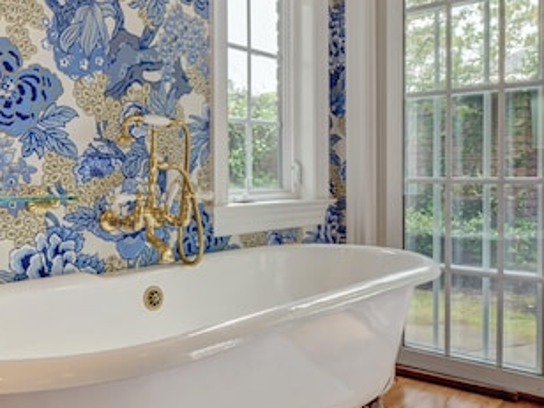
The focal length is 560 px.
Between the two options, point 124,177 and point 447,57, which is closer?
point 124,177

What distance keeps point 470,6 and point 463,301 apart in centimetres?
127

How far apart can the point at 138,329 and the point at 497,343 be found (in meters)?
1.49

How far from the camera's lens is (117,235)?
74.3 inches

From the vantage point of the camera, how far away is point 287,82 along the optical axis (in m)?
2.71

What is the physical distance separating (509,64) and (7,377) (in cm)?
216

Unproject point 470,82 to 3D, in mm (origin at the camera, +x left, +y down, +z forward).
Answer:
(-847, -523, 2402)

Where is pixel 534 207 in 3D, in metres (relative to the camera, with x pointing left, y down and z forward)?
(-1.05, 0.01, 2.26)

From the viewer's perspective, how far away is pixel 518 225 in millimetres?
2307

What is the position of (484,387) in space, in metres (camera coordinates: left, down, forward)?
(-0.88, 0.76, 2.38)

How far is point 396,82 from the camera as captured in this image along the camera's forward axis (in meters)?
2.63

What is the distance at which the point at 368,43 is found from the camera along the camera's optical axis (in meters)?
2.70

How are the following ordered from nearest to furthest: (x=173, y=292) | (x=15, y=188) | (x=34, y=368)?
(x=34, y=368), (x=15, y=188), (x=173, y=292)

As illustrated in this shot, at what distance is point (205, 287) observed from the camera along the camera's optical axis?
2.01 metres

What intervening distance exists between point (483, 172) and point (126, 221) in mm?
1477

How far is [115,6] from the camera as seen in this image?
1844 millimetres

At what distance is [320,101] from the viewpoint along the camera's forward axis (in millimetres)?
2686

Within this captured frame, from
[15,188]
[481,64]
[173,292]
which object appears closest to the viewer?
[15,188]

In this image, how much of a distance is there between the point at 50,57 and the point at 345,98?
58.3 inches

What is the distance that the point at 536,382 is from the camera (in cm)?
226

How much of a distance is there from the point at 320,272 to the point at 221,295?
447mm

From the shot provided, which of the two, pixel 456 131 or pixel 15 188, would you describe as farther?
pixel 456 131

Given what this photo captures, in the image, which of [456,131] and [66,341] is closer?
[66,341]
